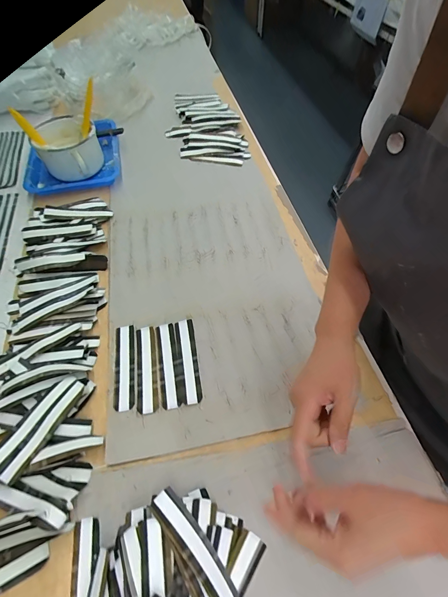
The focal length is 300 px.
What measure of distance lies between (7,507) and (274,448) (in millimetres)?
342

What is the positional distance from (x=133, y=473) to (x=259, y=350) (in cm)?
24.9

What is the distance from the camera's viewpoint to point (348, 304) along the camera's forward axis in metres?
0.337

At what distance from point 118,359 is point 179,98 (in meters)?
0.793

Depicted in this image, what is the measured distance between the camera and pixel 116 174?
0.712m

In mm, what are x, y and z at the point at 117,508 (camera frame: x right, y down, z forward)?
(-135, 267, 386)

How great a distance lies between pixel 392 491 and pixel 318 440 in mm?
72

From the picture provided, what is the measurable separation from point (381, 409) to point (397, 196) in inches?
12.67

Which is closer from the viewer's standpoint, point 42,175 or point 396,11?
point 42,175

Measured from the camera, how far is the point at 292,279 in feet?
1.836

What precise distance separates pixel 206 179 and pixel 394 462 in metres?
0.685

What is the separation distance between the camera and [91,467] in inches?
16.25

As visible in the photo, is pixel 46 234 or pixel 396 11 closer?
pixel 46 234

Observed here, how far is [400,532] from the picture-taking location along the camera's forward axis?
0.233m

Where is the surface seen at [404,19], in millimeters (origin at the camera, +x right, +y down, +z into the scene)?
(137, -211, 230)

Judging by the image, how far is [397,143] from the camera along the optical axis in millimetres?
237

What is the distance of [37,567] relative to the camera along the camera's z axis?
352mm

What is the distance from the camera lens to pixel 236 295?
550 millimetres

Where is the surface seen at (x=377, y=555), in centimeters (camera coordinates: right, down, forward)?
(11.7, 19.5, 23.1)

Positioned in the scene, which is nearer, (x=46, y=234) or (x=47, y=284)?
(x=47, y=284)

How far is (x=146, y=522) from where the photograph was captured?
1.128ft

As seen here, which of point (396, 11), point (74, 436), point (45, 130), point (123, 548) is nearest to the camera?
point (123, 548)

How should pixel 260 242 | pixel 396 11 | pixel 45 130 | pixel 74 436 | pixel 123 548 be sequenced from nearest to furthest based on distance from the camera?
pixel 123 548, pixel 74 436, pixel 260 242, pixel 45 130, pixel 396 11
